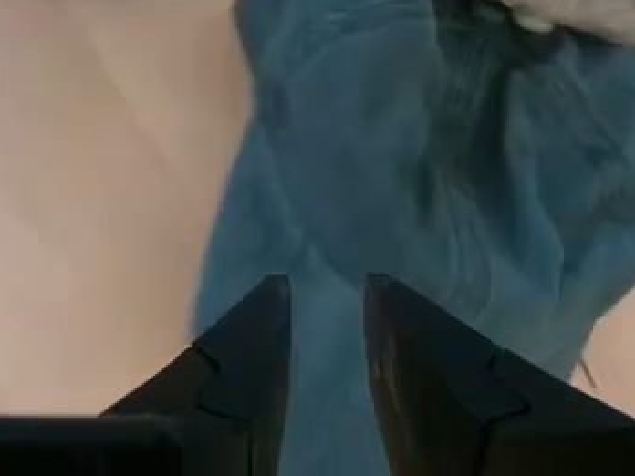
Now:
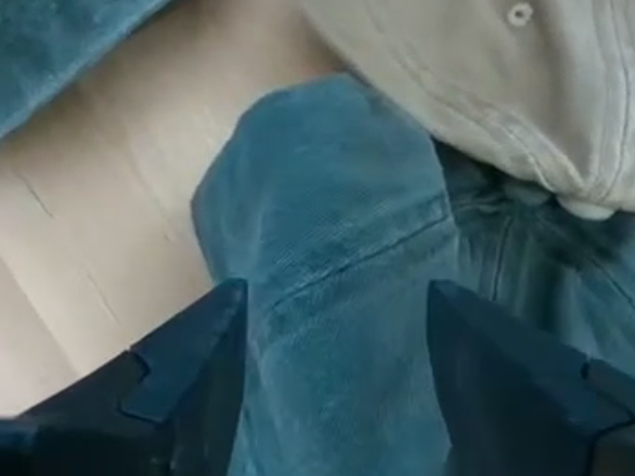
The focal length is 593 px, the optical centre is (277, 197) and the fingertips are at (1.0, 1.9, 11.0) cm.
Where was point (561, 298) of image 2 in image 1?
[507, 91]
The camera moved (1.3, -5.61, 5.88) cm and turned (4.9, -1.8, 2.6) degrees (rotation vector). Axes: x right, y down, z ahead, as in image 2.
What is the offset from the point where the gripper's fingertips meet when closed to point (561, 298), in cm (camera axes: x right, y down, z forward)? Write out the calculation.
In image 1: (507, 91)
Lens distortion: small
With the camera's turn undone = (507, 91) rotated by (-4.9, 1.8, -2.6) degrees = (522, 131)
Shift in y = 131 - 298 = -167 px
Pixels from centre = 131 - 197 = -66 px
Depth = (focal length * move down - pixels from centre * move ahead) / shift = (593 * (-5.61) - (-66) * 5.88) / (-167) = (-3326.73 - (-388.08)) / (-167) = -2938.65 / (-167) = 17.6 cm
Right of the camera = (x - centre x) * depth / focal length = (561 - 277) * 17.6 / 593 = 8.4 cm
Down from the camera = (y - centre y) * depth / focal length = (298 - 197) * 17.6 / 593 = 3.0 cm
From the fingertips = (right, down, depth) - fingertips = (8.4, 3.0, 17.6) - (1.0, 1.9, 11.0) = (7.4, 1.1, 6.6) cm
Between the fingers? no
